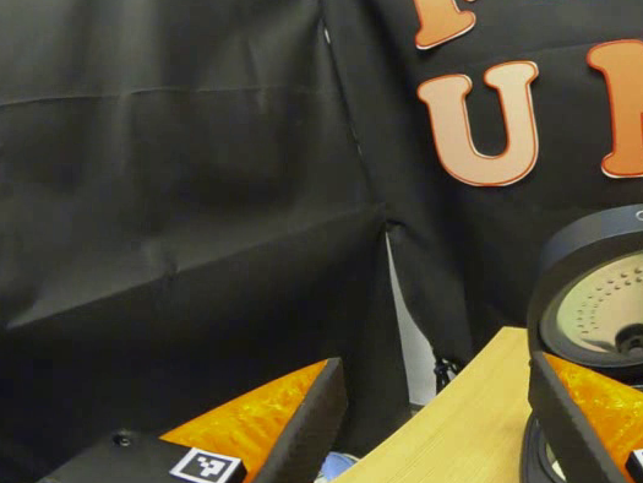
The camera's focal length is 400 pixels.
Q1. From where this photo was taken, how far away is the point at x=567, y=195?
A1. 708 millimetres

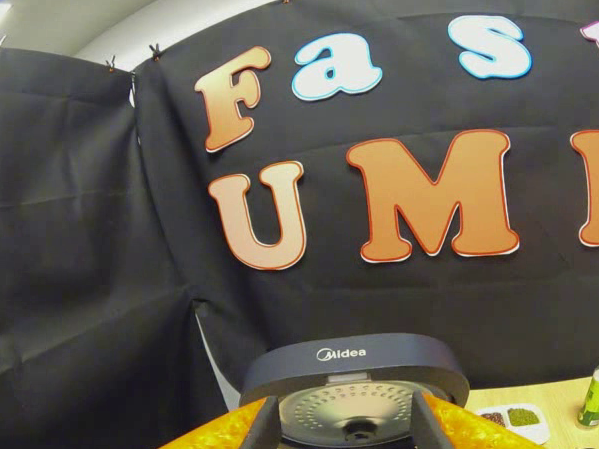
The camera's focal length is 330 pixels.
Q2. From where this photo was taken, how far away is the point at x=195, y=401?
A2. 975 millimetres

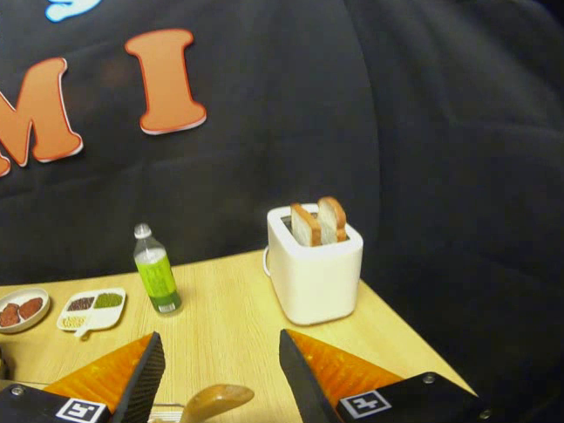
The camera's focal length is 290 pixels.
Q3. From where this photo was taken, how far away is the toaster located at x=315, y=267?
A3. 403 millimetres

